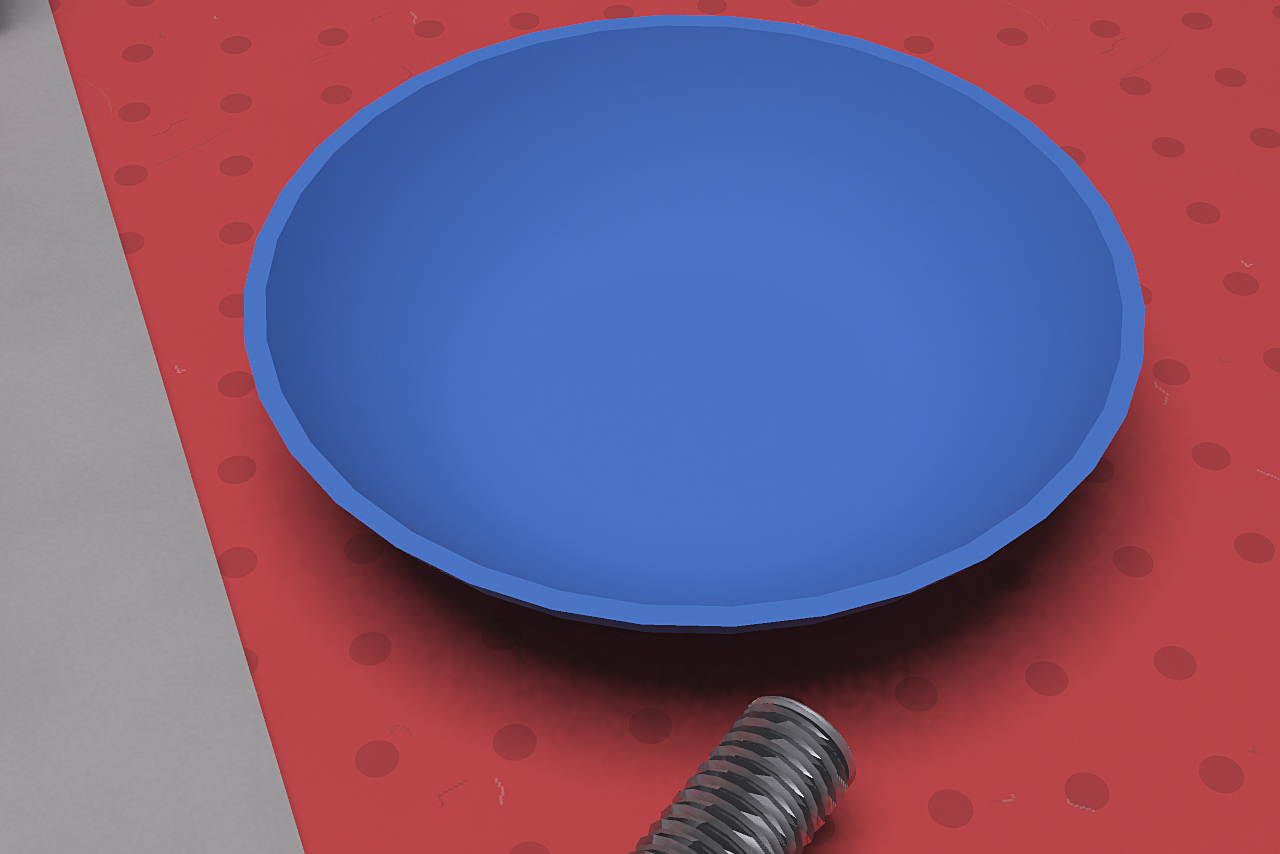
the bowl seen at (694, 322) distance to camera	29.8 centimeters.
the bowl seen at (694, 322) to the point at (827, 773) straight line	9.1 centimeters.
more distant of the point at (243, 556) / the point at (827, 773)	The point at (243, 556).
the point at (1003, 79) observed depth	34.8 centimeters.
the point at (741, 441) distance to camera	28.1 centimeters.
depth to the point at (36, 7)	36.1 centimeters.
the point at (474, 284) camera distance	30.0 centimeters.
